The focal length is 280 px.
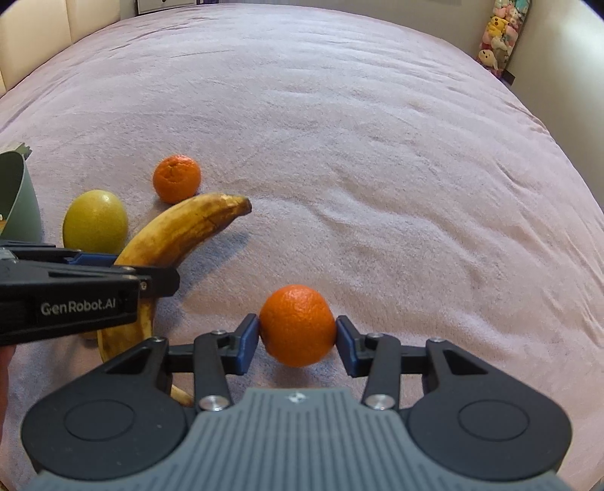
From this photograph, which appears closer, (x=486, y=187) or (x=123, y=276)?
(x=123, y=276)

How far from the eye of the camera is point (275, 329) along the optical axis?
0.14m

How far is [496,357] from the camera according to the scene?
0.601 feet

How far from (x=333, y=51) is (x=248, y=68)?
24.5 centimetres

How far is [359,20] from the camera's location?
87.2 centimetres

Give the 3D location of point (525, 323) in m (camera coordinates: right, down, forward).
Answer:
(0.219, 0.065, 0.201)

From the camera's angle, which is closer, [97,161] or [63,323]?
[63,323]

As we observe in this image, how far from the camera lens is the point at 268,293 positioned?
202mm

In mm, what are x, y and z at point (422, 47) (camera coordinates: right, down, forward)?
(442, -736, 732)

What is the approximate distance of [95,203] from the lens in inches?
6.90

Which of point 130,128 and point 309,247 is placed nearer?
point 309,247

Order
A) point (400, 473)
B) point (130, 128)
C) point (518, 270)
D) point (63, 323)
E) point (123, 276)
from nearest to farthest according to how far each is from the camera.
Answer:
point (400, 473) → point (63, 323) → point (123, 276) → point (518, 270) → point (130, 128)

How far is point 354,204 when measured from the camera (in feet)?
0.84

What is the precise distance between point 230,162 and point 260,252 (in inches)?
4.58

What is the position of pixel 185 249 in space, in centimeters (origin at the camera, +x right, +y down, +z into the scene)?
(-7.4, -0.4, 17.8)

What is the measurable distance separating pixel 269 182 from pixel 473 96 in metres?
0.62

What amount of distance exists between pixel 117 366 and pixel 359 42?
87.0cm

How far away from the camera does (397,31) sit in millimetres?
840

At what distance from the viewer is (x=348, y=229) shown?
239 mm

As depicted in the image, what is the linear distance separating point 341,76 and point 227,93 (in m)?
0.21

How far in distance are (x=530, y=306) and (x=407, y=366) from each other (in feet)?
0.76

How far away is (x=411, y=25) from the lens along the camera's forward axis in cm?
146.6

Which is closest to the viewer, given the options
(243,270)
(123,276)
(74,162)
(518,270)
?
(123,276)
